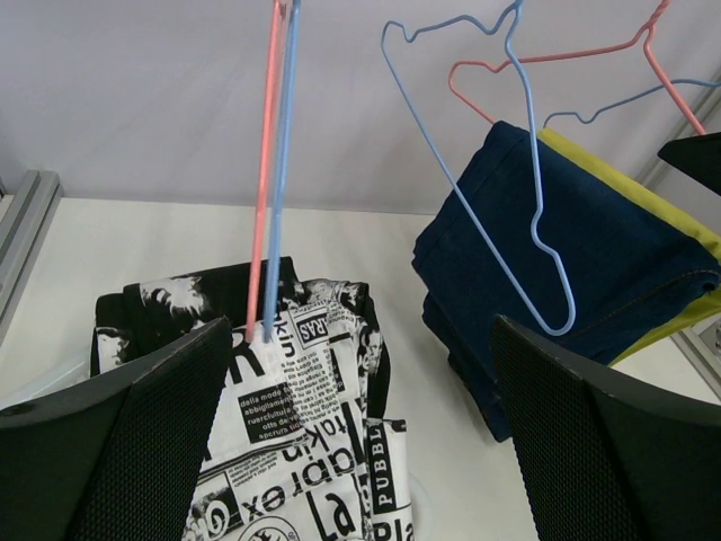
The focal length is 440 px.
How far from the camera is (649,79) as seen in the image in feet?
2.495

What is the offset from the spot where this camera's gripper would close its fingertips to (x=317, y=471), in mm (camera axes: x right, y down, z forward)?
(-34, 133, 185)

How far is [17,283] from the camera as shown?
0.543 meters

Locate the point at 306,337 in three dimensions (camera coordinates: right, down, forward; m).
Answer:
(-0.049, 0.054, 0.377)

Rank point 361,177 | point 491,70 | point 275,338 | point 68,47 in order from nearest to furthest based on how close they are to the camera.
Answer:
point 275,338 → point 68,47 → point 491,70 → point 361,177

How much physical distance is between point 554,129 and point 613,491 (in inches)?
32.95

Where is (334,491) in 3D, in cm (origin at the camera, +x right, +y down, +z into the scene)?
(-2.3, 16.3, 32.7)

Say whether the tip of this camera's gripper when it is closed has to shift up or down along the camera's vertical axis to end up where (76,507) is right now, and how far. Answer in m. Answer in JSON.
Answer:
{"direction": "down", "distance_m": 0.020}

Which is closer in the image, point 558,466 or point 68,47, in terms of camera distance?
point 558,466

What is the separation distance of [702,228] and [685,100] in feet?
1.844

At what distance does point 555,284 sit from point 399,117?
419 mm

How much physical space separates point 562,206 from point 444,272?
157 millimetres

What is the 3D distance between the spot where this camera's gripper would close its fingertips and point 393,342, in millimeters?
487

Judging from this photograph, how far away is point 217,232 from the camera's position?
0.703 m

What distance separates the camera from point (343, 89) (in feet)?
2.164

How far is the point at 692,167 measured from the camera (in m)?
0.311

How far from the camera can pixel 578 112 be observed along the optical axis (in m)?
0.780

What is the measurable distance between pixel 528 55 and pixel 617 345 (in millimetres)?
504

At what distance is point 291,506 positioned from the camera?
1.049ft

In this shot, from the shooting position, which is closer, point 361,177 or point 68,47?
point 68,47

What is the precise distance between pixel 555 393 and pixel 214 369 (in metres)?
0.094

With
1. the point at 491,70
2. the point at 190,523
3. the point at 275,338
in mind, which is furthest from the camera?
the point at 491,70

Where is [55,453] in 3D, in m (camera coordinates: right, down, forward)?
(-0.046, 0.027, 0.065)

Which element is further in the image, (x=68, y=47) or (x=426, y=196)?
(x=426, y=196)

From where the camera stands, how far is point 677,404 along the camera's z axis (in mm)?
77

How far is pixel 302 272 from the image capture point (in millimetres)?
682

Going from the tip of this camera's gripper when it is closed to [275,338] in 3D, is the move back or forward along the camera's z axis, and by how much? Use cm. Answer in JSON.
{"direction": "forward", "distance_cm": 22.4}
